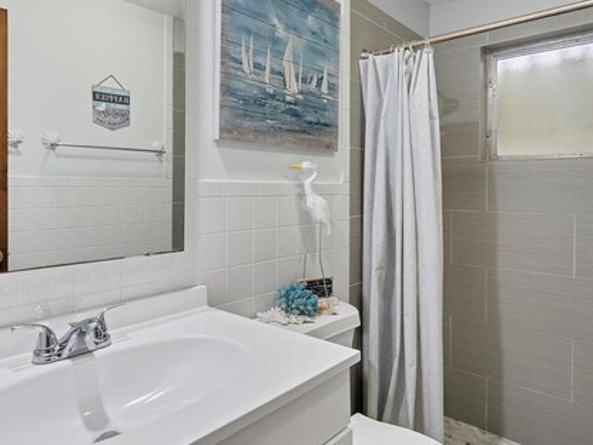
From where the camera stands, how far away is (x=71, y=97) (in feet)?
3.43

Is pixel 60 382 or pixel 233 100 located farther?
pixel 233 100

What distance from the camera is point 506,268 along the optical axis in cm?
207

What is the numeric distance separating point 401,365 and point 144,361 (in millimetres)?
1181

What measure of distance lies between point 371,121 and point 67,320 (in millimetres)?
1378

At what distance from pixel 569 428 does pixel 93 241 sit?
2.12 meters

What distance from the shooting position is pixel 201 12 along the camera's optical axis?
1.28 meters

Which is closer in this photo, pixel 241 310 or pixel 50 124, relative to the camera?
pixel 50 124

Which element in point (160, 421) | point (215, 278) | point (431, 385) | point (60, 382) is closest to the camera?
point (160, 421)

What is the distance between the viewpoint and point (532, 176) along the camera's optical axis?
6.44ft

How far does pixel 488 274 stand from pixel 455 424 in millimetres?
803

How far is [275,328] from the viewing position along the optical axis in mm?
1114

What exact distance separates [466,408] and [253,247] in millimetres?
1562

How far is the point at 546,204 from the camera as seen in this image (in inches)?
76.1

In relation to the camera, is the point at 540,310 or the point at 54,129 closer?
the point at 54,129

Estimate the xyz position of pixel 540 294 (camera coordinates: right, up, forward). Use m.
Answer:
(1.16, -0.34, 1.98)

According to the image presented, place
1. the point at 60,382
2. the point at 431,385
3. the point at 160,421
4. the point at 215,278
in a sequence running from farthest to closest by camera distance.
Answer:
1. the point at 431,385
2. the point at 215,278
3. the point at 60,382
4. the point at 160,421

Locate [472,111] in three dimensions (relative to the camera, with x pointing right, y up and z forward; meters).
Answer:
(0.90, 0.57, 2.11)

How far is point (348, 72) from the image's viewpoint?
6.00 ft

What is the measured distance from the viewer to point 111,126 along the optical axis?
1.13 meters

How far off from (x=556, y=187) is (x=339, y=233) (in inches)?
40.7

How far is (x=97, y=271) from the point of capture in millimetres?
1098

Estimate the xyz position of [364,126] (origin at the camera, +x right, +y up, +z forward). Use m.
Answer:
(0.32, 0.45, 1.94)
